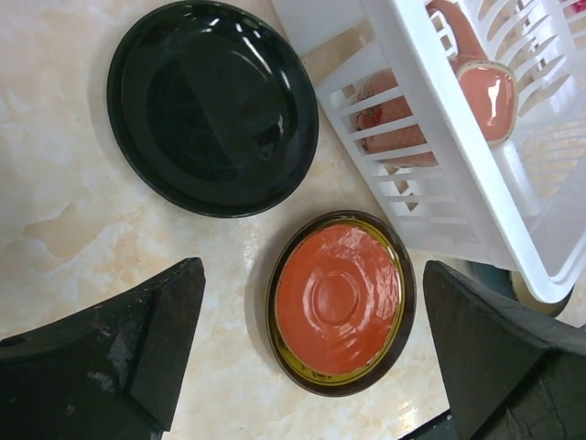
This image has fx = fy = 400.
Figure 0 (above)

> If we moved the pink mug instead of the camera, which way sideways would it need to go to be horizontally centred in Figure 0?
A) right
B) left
B
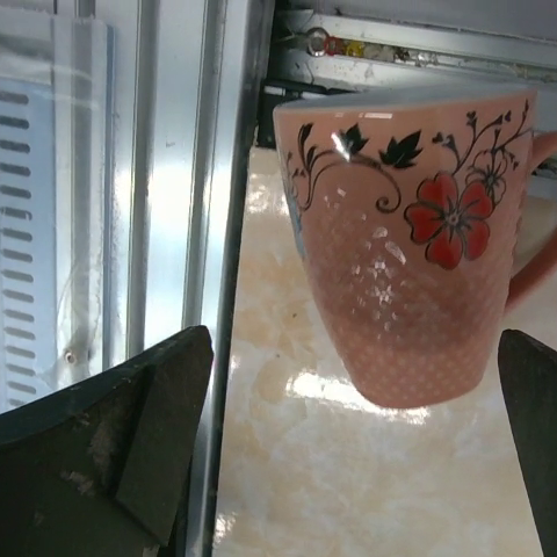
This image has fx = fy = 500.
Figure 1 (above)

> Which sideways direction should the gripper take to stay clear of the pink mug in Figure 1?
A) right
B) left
B
